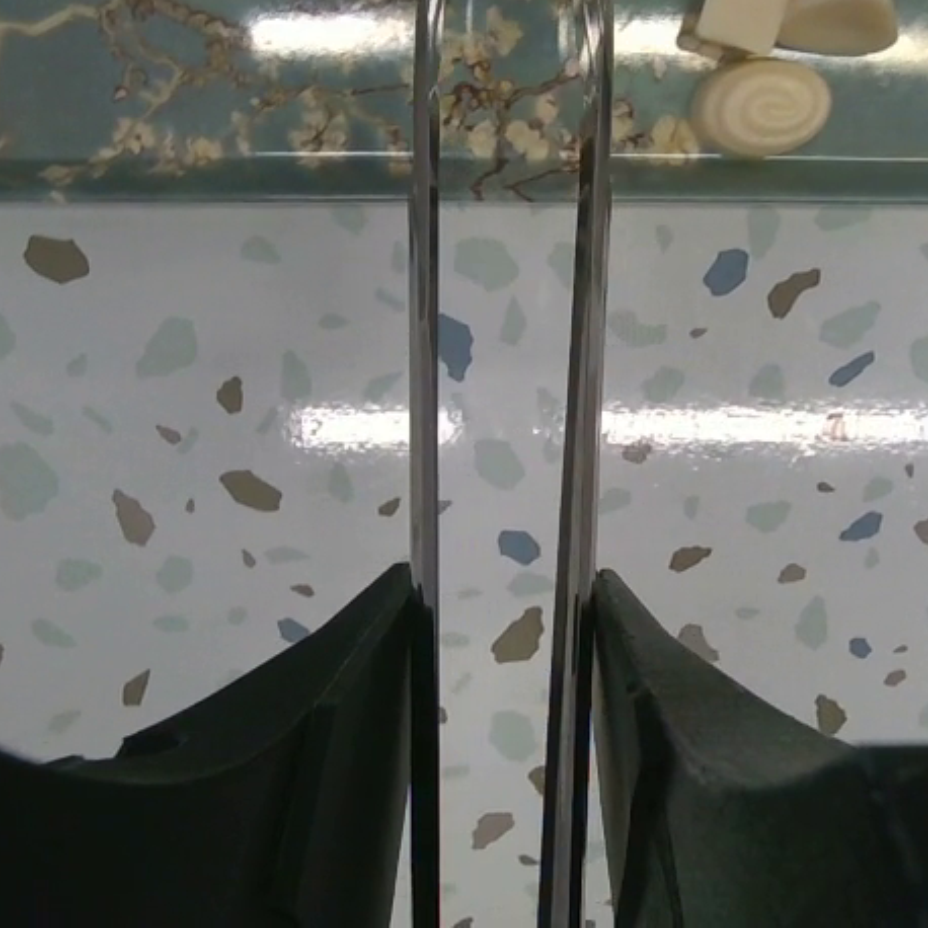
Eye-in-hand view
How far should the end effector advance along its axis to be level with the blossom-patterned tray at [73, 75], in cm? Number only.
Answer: 14.3
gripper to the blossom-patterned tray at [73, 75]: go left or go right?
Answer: left
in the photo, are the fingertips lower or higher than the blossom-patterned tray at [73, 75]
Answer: lower
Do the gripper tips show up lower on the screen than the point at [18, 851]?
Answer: no
